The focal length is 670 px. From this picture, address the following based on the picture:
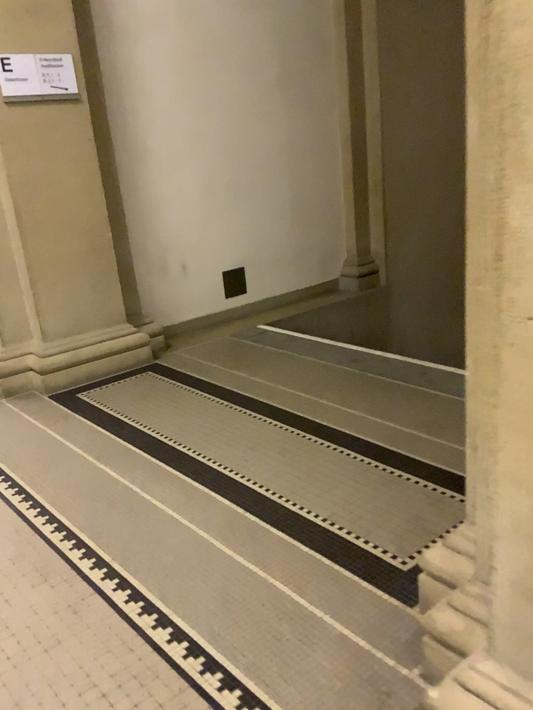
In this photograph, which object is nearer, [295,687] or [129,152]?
[295,687]

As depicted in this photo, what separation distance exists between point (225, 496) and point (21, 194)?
2.18 meters

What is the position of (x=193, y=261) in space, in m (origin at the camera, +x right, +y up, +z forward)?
(-0.52, 0.67, 4.82)

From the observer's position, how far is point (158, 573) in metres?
2.14

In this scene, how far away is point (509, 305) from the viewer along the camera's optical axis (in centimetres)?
106

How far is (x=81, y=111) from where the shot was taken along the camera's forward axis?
382cm

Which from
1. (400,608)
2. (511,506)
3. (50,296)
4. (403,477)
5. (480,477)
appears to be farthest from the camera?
(50,296)

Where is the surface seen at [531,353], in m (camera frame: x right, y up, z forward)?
(0.42, 0.00, 1.06)

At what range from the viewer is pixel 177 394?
3669 millimetres

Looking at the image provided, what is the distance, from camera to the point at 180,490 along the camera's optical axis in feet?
8.72

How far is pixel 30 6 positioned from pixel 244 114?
5.54 ft

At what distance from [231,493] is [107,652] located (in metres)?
0.87

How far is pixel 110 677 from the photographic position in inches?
68.0

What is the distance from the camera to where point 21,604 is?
2051 millimetres

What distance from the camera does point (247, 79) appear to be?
485cm

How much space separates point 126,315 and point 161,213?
2.43 feet

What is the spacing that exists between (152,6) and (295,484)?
3274 mm

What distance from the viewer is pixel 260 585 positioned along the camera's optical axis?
79.8 inches

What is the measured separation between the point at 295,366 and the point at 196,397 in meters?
0.66

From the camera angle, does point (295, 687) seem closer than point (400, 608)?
Yes

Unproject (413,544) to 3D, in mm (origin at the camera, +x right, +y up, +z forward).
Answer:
(476, -615, 2166)

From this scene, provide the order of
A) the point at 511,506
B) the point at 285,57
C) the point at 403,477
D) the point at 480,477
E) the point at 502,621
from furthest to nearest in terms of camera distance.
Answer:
the point at 285,57 → the point at 403,477 → the point at 480,477 → the point at 502,621 → the point at 511,506

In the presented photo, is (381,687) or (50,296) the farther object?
(50,296)
